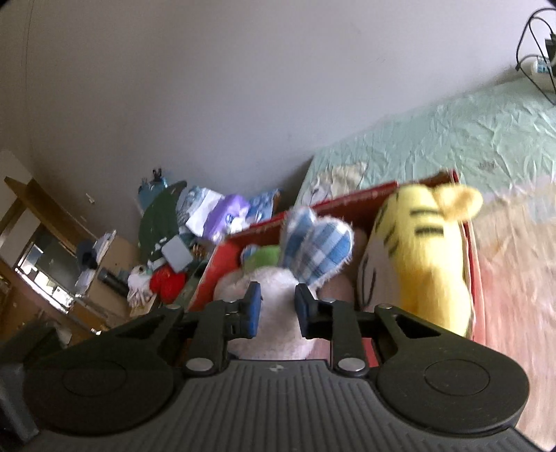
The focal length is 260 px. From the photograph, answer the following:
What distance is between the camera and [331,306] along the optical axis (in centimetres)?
9.1

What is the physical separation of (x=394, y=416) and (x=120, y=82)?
3.017 ft

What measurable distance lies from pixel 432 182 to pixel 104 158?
122.8 cm

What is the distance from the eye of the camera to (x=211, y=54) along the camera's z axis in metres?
0.493

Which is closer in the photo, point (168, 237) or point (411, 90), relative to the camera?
point (411, 90)

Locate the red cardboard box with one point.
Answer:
[471,243]

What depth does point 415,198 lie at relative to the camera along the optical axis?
13.3 cm

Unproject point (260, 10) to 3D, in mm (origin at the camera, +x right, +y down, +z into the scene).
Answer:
(-35, -440, 387)

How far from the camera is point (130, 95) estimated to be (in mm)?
643

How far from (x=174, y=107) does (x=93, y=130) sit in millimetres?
510

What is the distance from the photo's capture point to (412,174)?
1.187 ft

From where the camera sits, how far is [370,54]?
401 mm

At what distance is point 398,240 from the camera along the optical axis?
127 mm

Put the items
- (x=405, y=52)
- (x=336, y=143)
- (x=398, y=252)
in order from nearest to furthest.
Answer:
(x=398, y=252), (x=405, y=52), (x=336, y=143)

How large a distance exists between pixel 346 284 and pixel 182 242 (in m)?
0.502

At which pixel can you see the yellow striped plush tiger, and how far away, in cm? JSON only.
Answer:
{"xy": [427, 257], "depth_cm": 10.9}

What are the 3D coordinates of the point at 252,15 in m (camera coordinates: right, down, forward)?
(-0.051, -0.438, 0.398)

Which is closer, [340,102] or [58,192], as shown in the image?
[340,102]

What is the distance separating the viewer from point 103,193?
1199mm
